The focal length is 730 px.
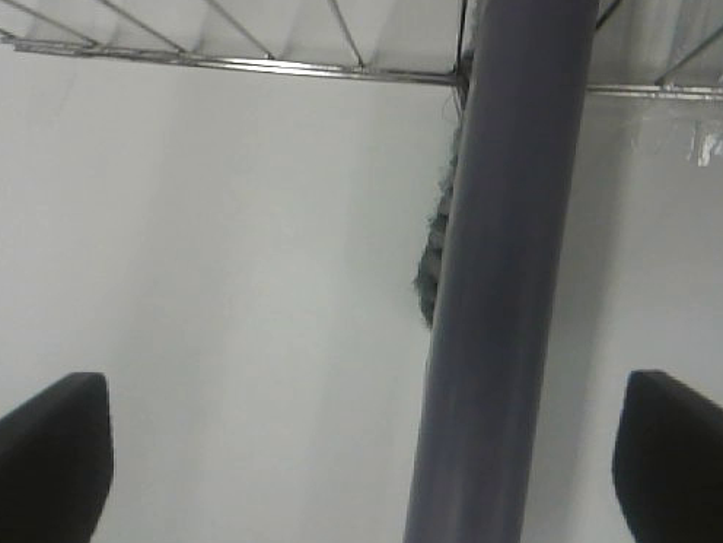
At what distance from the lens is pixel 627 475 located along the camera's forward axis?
12.0 cm

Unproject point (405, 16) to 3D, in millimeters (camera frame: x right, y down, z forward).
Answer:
(18, -104, 292)

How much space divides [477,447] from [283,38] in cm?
19.3

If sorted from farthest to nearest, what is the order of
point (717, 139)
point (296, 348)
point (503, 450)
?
point (296, 348) > point (717, 139) > point (503, 450)

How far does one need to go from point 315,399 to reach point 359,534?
0.06 metres

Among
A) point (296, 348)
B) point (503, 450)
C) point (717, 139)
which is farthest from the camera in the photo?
point (296, 348)

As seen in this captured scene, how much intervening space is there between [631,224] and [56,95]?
24.7cm

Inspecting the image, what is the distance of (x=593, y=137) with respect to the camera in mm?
286

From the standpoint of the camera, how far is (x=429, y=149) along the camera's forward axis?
0.970ft

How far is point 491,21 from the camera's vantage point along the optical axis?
0.19m

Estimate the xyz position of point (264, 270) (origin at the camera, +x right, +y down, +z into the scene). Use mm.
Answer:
(-41, 0, 311)

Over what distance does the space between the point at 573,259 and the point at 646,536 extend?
0.19 meters

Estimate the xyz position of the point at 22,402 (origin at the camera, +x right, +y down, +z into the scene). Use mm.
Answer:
(-152, 58, 334)

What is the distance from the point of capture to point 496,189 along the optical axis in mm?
185

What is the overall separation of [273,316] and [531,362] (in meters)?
0.15

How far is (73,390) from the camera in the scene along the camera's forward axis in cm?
10.8

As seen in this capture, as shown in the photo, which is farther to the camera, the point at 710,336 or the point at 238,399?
the point at 238,399

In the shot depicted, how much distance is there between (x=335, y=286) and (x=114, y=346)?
0.337 feet

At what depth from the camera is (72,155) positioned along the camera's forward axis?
0.32 m

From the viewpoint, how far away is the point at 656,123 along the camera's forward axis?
282mm

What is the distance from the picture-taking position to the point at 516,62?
0.19m

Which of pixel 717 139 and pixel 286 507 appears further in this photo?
pixel 286 507

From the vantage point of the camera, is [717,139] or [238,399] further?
[238,399]
